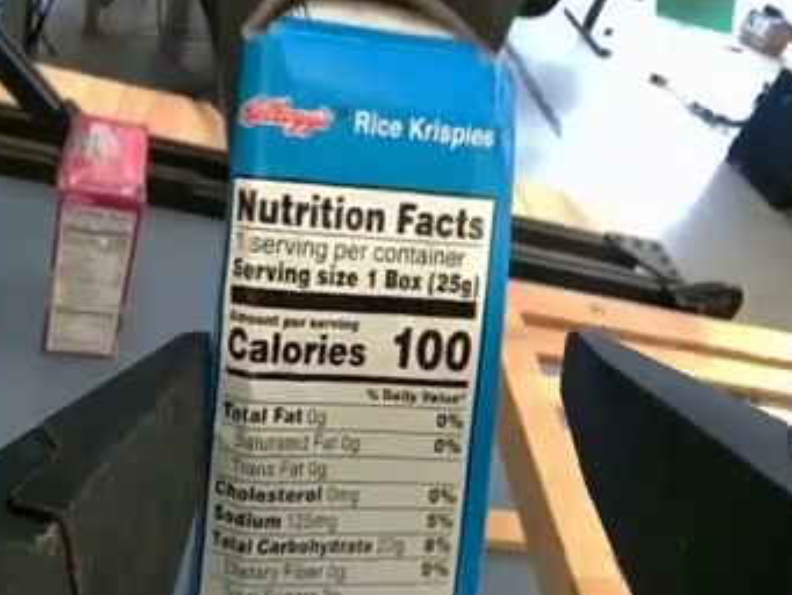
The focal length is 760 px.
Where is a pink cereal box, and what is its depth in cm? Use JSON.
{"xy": [101, 175], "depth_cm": 37.9}
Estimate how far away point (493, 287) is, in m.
0.10
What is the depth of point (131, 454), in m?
0.07
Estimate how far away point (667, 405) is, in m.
0.08
